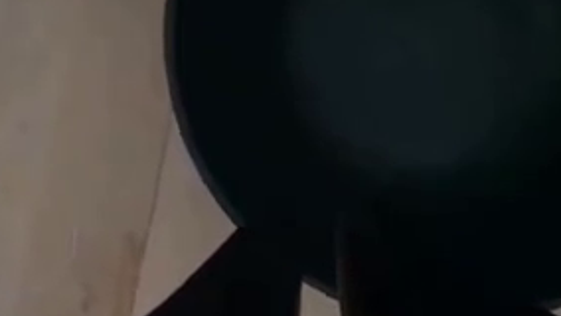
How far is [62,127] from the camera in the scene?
24.5 cm

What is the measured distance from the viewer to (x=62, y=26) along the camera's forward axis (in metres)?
0.241

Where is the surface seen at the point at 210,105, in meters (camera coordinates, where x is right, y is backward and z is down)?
(-0.020, -0.182, -0.015)

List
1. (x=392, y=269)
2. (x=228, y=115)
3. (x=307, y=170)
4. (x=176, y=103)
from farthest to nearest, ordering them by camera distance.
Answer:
(x=307, y=170), (x=228, y=115), (x=176, y=103), (x=392, y=269)

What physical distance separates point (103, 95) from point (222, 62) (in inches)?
2.88

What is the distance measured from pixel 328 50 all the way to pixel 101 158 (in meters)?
0.097

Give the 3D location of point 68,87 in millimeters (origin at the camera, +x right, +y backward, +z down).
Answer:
(-82, -244, -27)

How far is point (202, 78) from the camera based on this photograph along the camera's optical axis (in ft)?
0.588

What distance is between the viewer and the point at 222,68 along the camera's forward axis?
0.628 ft

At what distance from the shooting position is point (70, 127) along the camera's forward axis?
0.245 meters

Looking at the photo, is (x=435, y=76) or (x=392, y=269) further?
(x=435, y=76)

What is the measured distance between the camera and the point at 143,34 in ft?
0.794

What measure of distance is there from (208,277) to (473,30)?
0.594 ft

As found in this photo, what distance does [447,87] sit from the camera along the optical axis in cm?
23.0

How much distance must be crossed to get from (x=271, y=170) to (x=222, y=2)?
0.053 m

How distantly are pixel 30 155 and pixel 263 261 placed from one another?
0.193 metres

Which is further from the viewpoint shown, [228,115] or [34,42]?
[34,42]

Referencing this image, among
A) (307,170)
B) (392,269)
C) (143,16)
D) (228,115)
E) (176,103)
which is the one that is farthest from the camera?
(143,16)

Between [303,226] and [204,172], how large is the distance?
39 mm

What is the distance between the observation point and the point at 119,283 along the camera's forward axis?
25.3cm

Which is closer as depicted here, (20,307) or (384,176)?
(384,176)

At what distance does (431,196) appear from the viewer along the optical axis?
8.80 inches

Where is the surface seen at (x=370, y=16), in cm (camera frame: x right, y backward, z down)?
(3.2, -22.6, -5.0)
